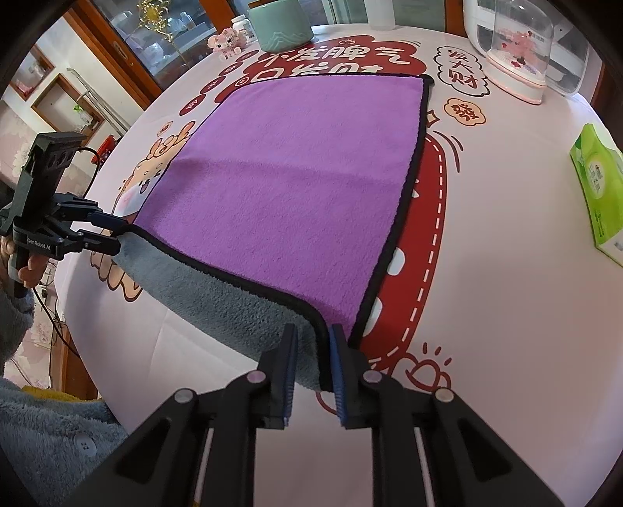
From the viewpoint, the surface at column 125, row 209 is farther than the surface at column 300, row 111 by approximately 0.046 metres.
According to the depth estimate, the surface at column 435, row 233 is 0.149 metres from the camera.
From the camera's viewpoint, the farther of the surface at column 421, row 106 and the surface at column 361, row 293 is the surface at column 421, row 106.
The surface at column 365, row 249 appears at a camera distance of 0.154 metres.
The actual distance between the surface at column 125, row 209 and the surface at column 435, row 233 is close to 0.387 metres.
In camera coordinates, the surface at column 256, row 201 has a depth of 0.190 metres.
